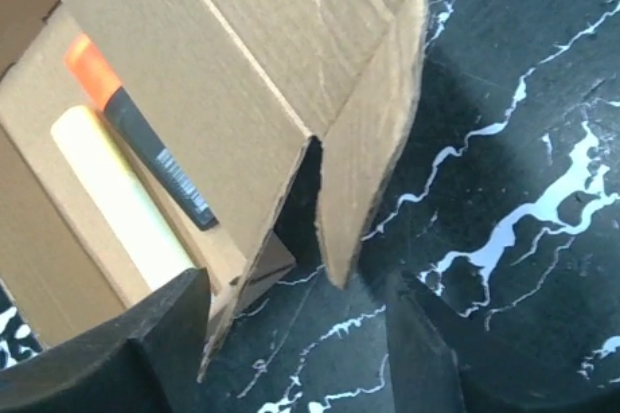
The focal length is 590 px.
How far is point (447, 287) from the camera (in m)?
0.226
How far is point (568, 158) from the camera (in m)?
0.208
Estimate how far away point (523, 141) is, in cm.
21.5
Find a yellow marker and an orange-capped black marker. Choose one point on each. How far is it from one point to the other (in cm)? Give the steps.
Yellow marker: pixel (114, 187), depth ≈ 27.0 cm
Orange-capped black marker: pixel (86, 65), depth ≈ 26.8 cm
Offset across the image ≈ 5.8 cm
Depth offset = 27.0 - 26.8 = 0.2 cm
Distance = √(offset across the image² + depth offset²) = √(5.8² + 0.2²) = 5.8 cm
